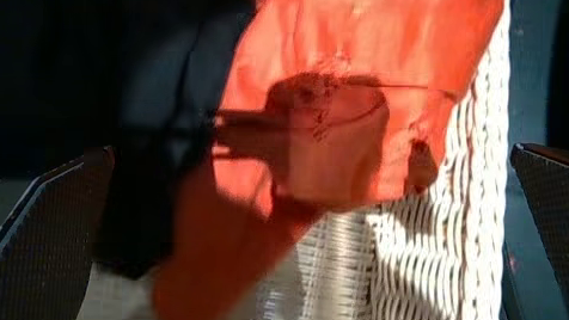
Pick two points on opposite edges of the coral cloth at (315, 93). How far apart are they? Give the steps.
True size ~ 9.6 cm
Opposite edges: (233, 64), (443, 138)
Size in the image = sqrt((443 - 233)**2 + (138 - 64)**2) = 223 px
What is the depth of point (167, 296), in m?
0.224
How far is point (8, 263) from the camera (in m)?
0.067
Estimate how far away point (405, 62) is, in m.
0.181
